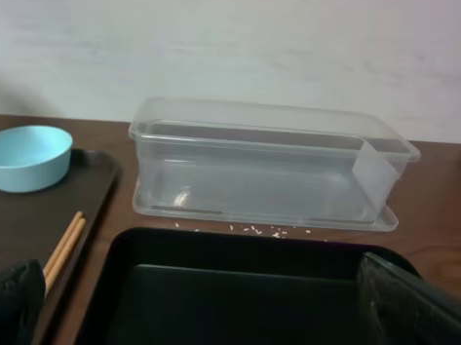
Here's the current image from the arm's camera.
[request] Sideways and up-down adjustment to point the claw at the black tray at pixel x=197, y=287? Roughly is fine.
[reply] Right by 0 cm; down by 15 cm
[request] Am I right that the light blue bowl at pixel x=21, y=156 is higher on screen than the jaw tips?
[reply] Yes
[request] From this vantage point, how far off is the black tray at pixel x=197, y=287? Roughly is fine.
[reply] 29 cm
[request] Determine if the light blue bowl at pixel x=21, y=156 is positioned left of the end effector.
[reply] Yes
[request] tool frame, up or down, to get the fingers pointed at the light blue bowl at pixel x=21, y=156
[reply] Down
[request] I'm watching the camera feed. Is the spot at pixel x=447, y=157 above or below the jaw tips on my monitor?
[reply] Above
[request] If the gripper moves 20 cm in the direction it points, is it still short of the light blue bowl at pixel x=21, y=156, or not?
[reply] Yes
